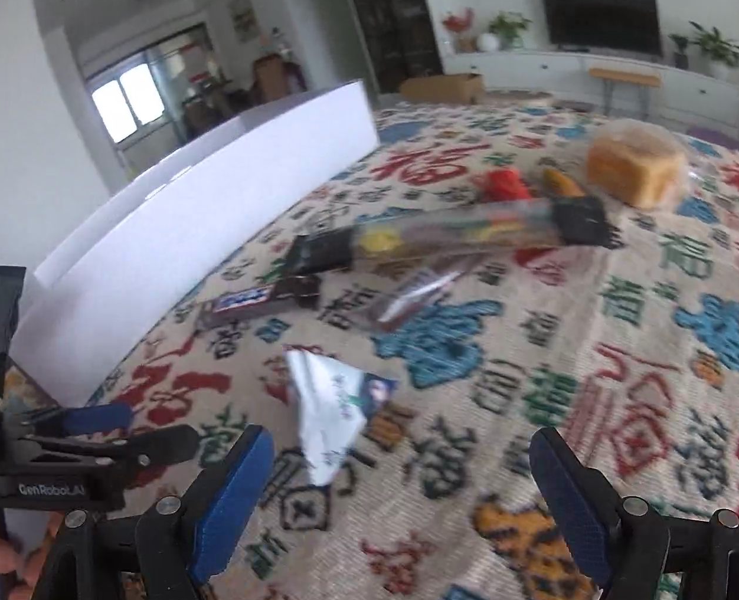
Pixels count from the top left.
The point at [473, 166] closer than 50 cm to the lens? yes
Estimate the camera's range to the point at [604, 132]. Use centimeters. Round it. about 24 cm
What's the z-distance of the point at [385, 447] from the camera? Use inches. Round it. about 6 in
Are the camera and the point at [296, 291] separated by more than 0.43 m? no
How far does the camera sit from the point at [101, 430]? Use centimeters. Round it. about 19 cm
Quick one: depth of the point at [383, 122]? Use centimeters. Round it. about 57 cm
